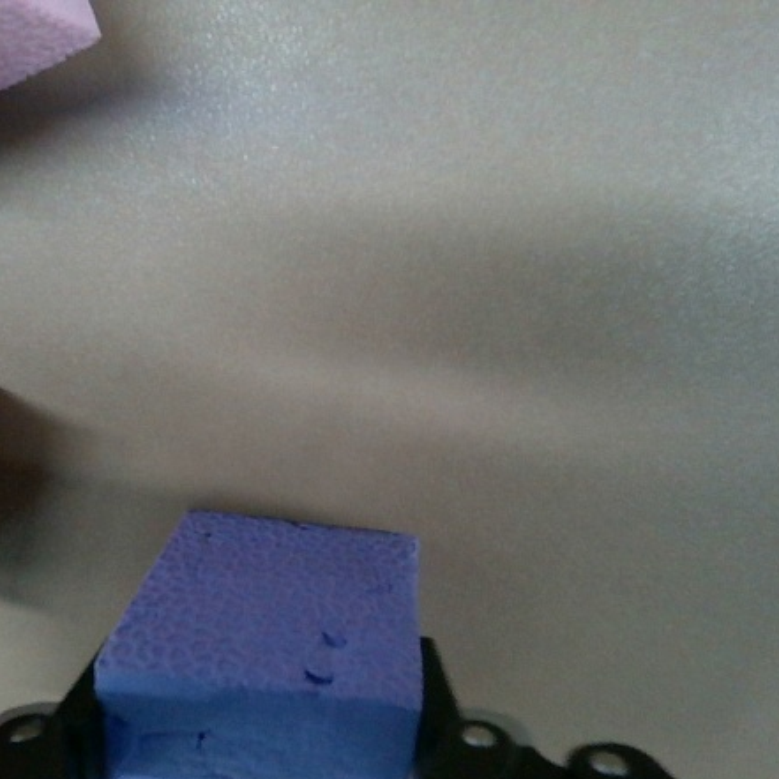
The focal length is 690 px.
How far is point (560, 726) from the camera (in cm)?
18.6
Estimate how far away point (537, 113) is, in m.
0.135
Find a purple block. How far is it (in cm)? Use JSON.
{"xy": [258, 672], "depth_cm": 11.7}
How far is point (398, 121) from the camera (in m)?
0.138
